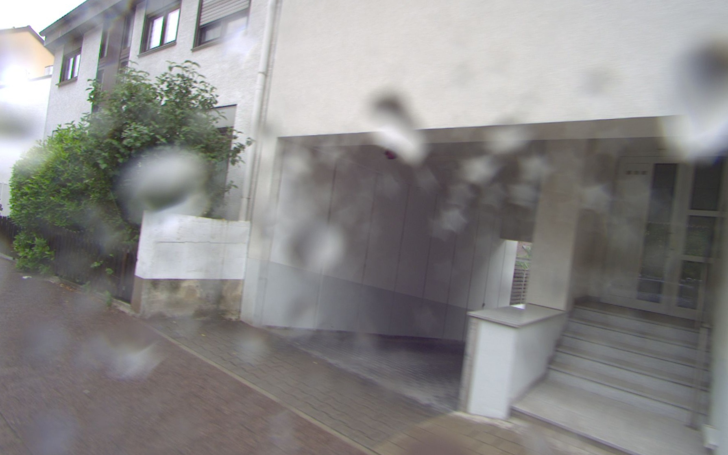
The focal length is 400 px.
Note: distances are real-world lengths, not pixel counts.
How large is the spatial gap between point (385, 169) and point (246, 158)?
276 cm

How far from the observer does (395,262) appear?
8.95 meters

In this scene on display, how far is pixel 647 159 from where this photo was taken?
247 inches

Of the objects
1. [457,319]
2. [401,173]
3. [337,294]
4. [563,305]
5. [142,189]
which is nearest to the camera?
[563,305]

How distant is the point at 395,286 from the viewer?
8.98m

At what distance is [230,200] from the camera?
6789 millimetres

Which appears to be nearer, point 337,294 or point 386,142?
point 386,142

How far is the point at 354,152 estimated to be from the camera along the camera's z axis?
24.0ft

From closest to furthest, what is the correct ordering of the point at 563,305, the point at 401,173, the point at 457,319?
the point at 563,305, the point at 401,173, the point at 457,319

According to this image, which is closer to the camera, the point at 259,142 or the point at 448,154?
the point at 259,142

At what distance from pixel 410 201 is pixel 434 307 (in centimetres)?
306

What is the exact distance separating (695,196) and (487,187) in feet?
20.2

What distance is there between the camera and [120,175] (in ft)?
18.0

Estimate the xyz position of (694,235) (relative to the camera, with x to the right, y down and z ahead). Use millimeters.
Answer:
(4923, 108, 5859)

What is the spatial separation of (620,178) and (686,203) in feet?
3.14

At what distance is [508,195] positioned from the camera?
42.0ft

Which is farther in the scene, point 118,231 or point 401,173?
point 401,173

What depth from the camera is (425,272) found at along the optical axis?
1002cm

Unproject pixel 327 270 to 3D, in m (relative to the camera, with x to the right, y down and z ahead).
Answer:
(-0.66, 0.75, 7.29)

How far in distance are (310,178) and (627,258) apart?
527 cm

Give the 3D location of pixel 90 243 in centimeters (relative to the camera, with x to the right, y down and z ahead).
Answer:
(-407, 23, 607)

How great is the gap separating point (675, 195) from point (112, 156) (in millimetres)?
8103

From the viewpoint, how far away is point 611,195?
640 cm
